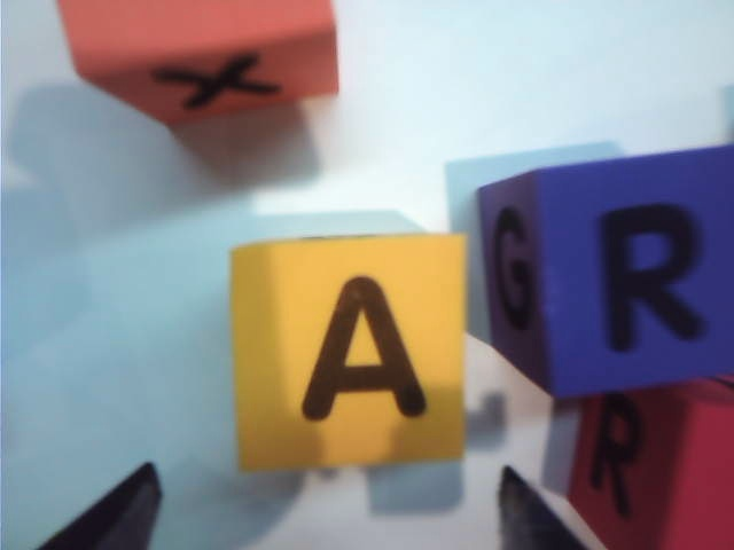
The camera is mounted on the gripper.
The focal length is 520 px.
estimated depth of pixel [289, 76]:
12.4 centimetres
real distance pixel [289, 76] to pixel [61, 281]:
9.2 centimetres
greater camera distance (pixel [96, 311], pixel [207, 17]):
pixel [96, 311]
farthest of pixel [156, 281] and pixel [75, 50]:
pixel [156, 281]
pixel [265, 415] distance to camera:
11.1 centimetres
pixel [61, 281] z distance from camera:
15.4 centimetres
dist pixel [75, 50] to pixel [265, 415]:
8.0 centimetres
